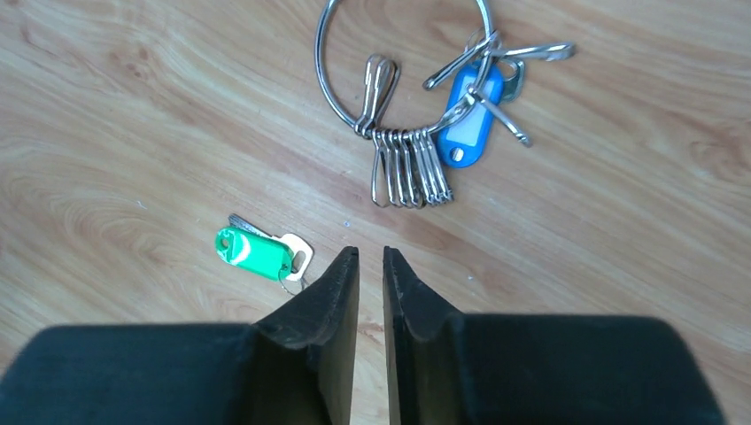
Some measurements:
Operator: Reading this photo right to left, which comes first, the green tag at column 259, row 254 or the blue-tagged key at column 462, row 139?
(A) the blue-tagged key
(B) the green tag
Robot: A
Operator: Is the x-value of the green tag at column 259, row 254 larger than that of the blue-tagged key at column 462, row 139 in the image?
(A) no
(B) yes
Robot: A
